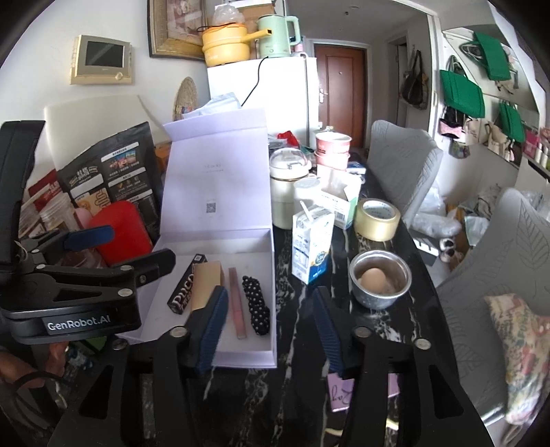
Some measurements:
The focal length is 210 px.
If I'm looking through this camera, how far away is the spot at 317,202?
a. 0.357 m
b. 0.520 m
a
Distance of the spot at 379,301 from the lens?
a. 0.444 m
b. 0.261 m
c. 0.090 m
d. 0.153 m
b
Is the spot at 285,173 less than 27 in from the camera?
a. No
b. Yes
b
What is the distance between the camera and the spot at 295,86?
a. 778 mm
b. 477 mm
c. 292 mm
a
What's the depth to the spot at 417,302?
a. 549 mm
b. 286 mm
b
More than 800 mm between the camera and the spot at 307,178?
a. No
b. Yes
a
